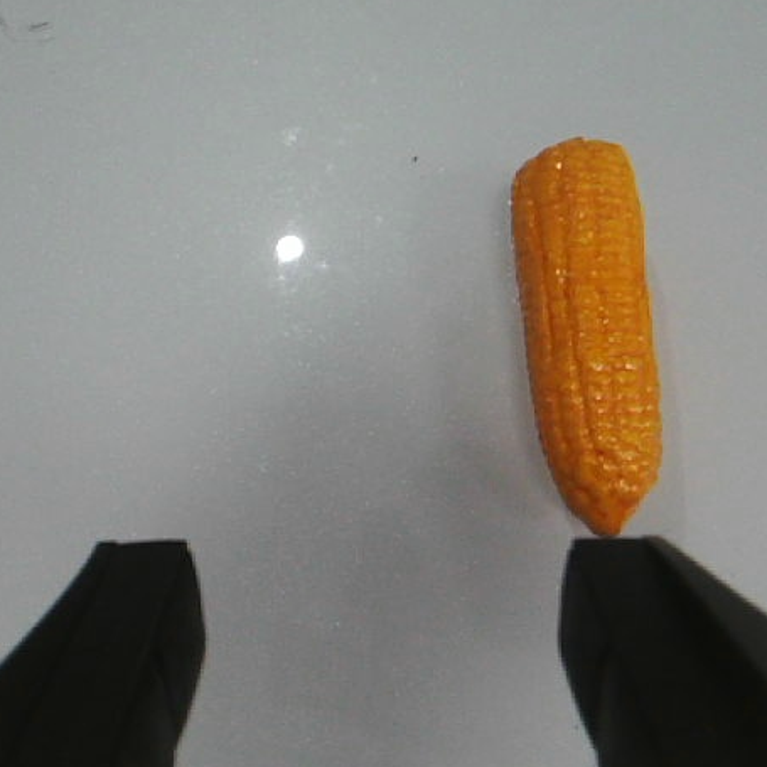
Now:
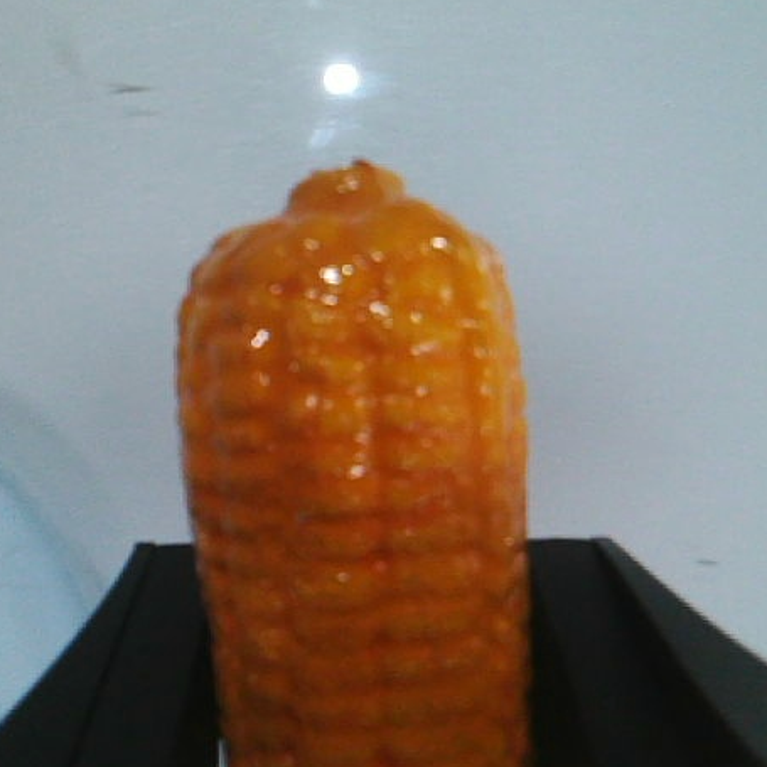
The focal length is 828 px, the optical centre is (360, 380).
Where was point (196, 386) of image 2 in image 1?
moved
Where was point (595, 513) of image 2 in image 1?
[334, 159]
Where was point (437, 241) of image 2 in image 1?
moved
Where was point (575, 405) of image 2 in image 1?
[308, 110]
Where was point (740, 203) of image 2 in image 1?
out of view
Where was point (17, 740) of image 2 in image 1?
on the gripper
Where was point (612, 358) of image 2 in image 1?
[324, 81]
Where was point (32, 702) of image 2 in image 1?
on the gripper
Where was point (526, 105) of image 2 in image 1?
out of view
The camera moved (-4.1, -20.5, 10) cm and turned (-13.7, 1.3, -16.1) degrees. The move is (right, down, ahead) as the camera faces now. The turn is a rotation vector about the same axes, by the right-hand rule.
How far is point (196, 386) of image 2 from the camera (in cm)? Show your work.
In image 1: it moved, so can't triangulate
Estimated depth ≈ 9.1 cm
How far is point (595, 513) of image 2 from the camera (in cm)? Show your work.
In image 1: (334, 159)
Lens distortion: small
With the camera's turn undone = (334, 159) rotated by (13.7, -1.3, 16.1) degrees = (410, -71)
Parallax in y = -71 − 513 = -584 px
Pixels from centre = -71 − 380 = -451 px
Depth = (focal length × move down − pixels from centre × move ahead) ÷ parallax = (828 × (-20.5) − (-451) × 10) ÷ (-584) = (-16974 − (-4510)) ÷ (-584) = -12464 ÷ (-584) = 21.3 cm
